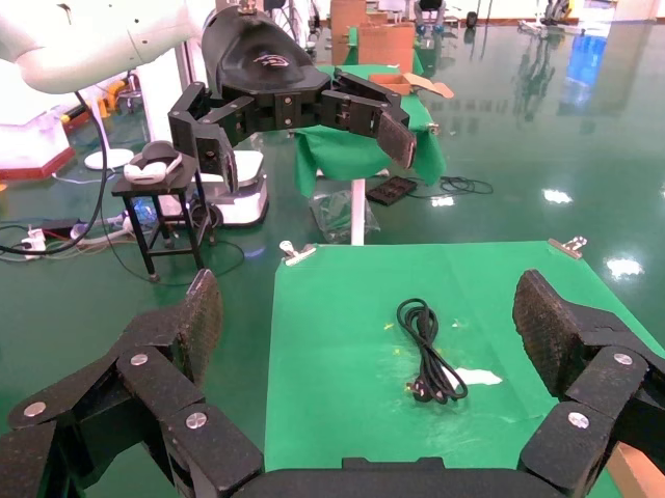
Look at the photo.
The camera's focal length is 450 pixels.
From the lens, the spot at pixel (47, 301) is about 187.8 cm away.
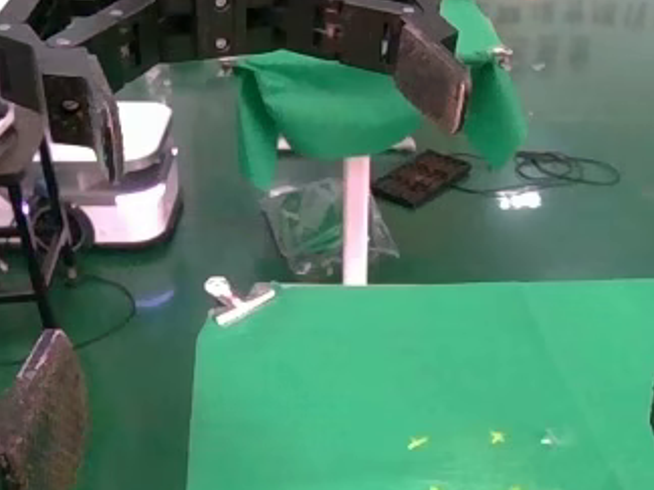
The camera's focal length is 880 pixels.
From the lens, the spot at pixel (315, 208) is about 243.7 cm away.
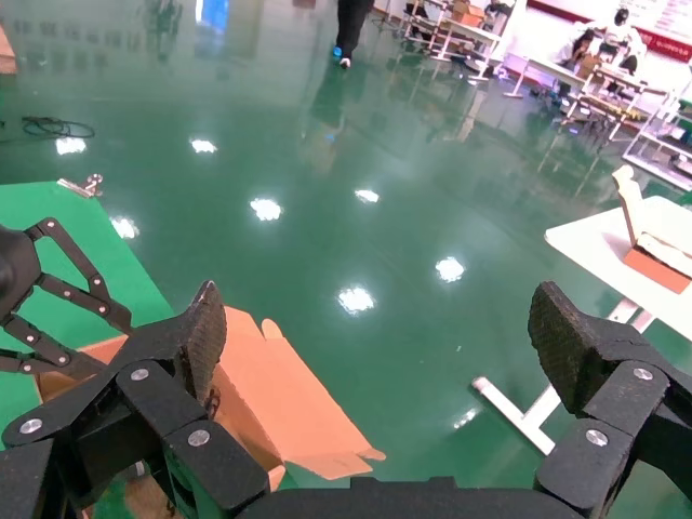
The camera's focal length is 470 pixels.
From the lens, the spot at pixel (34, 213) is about 78.8 cm away.
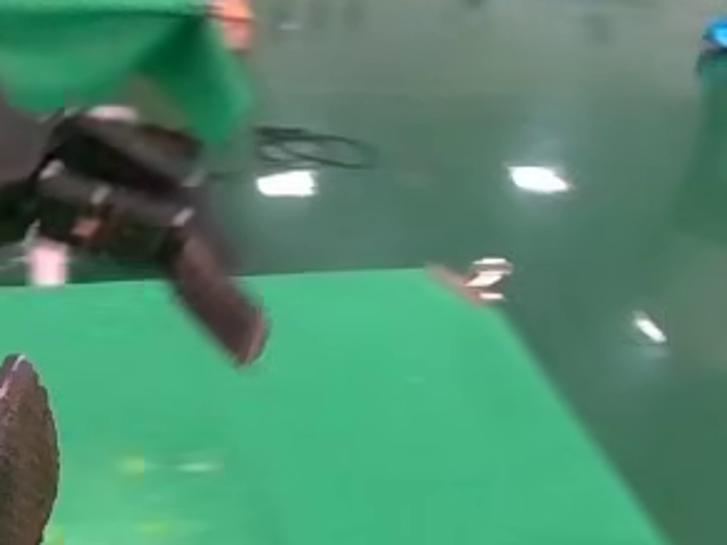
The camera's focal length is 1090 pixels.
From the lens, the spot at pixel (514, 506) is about 75.6 cm away.
